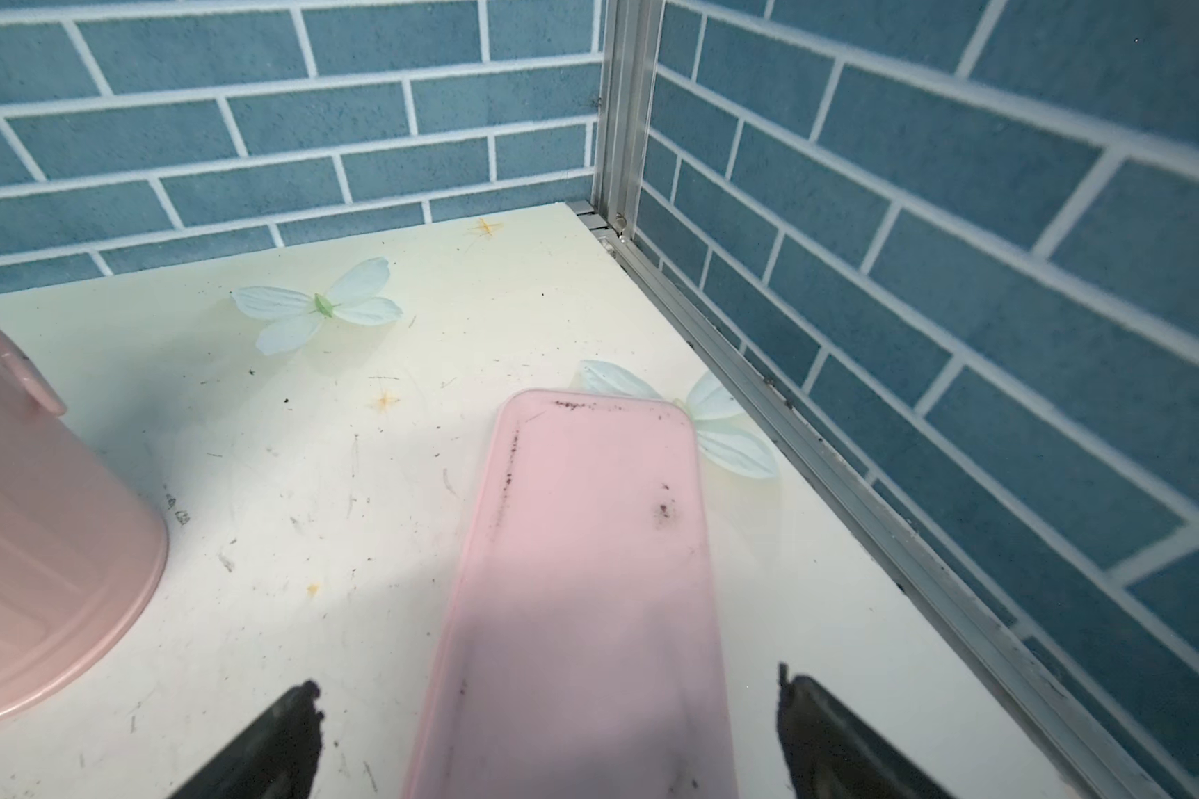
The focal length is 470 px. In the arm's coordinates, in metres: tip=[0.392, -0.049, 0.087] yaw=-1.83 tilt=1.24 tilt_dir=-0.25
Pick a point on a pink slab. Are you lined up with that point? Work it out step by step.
Pink slab: at (585, 577)
Going straight down, the gripper lands at: (541, 759)
Error right in the picture ≈ 0.016 m
Error up in the picture ≈ 0.051 m
Picture right, in the arm's axes = (cos(yaw), sin(yaw)) = (cos(-1.83), sin(-1.83)) = (-0.256, -0.967)
Picture up, in the arm's axes = (-sin(yaw), cos(yaw)) = (0.967, -0.256)
Move = error right × picture right + error up × picture up = 0.016 × (-0.256, -0.967) + 0.051 × (0.967, -0.256) = (0.045, -0.029) m
Goal = tip + move = (0.392, -0.049) + (0.045, -0.029) = (0.437, -0.078) m
Distance to move = √(0.045² + (-0.029)²) = 0.054 m
Lined up (within 0.02 m)? 0.054 ≥ 0.02, so no
